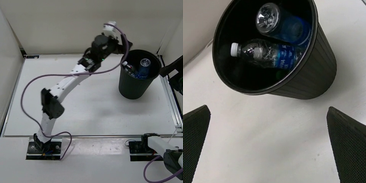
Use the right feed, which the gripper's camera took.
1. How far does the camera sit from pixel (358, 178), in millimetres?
94
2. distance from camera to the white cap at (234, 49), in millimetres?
452
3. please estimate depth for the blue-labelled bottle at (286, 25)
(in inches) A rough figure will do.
15
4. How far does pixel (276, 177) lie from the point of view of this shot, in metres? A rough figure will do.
0.60
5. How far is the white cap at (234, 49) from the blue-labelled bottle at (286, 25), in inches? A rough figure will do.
5
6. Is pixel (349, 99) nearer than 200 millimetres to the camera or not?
no
